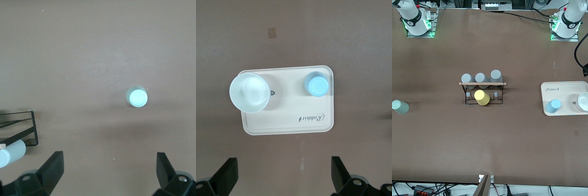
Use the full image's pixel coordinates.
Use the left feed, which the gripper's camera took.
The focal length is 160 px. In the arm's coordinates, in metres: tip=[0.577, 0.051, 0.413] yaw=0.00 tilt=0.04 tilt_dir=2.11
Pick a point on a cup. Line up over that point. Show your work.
Cup: pixel (137, 98)
Going straight down, the gripper lands at: (120, 106)
Gap right in the picture ~ 0.053 m
Gap up in the picture ~ 0.035 m
Picture right, in the arm's axes = (cos(yaw), sin(yaw)) = (cos(0.00), sin(0.00)) = (1.000, 0.000)
Picture up, in the arm's axes = (-sin(yaw), cos(yaw)) = (0.000, 1.000)
Move = gap right * picture right + gap up * picture up = 0.053 * (1.000, 0.000) + 0.035 * (0.000, 1.000) = (0.053, 0.035) m
Target = tip + move = (0.577, 0.051) + (0.053, 0.035) = (0.630, 0.086) m
Length of the move = sqrt(0.053**2 + 0.035**2) = 0.064 m
Already lined up (within 0.02 m)? 0.064 >= 0.02, so no
